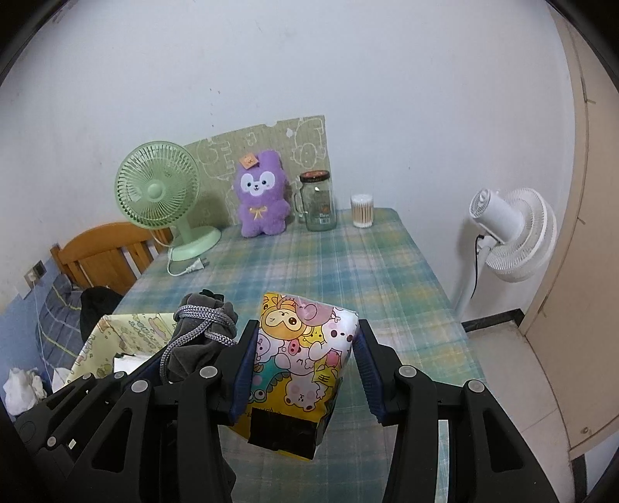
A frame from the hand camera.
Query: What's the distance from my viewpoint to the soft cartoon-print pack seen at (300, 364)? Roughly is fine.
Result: The depth is 10 cm.
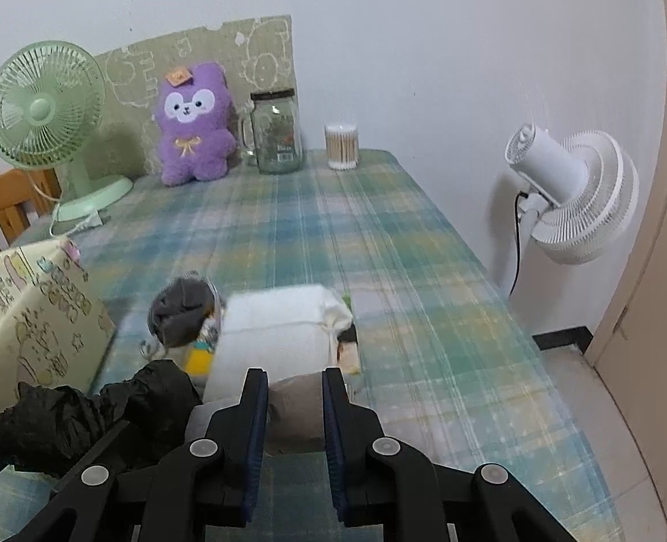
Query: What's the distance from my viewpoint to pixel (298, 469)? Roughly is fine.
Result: The depth is 18 cm.
